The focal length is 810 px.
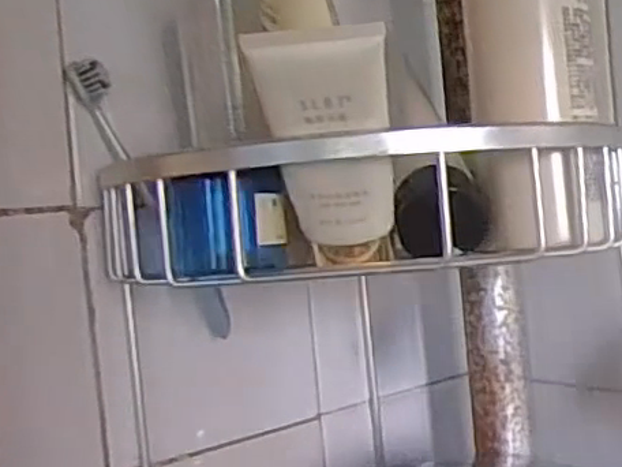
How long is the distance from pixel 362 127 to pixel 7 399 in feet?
0.772

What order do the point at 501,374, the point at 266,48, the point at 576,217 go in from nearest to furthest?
1. the point at 266,48
2. the point at 576,217
3. the point at 501,374

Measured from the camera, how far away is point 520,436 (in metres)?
0.514

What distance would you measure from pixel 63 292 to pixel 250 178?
140 millimetres

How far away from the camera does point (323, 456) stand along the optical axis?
0.544 meters

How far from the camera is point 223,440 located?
50.3 cm

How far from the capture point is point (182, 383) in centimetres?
48.6

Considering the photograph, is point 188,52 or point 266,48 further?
point 188,52

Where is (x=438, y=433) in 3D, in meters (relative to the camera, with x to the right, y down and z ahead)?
(0.096, 0.150, 0.606)

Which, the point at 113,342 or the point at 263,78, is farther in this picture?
the point at 113,342

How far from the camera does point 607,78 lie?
517 millimetres

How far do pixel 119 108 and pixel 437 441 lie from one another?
0.336m

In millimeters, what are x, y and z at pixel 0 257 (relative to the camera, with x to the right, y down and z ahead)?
(-160, 12, 432)

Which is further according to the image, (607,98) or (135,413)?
(607,98)

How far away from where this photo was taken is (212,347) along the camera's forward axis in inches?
19.61

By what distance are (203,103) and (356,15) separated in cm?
17.8

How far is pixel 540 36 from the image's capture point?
402 millimetres

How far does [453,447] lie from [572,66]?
0.329 m

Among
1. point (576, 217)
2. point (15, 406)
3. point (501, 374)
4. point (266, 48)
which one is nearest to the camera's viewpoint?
point (266, 48)

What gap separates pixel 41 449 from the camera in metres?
0.441

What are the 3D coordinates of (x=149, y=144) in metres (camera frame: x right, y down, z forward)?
(-0.094, -0.052, 0.478)

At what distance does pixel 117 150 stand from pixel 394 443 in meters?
0.283

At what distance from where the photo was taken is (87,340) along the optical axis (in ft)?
1.512
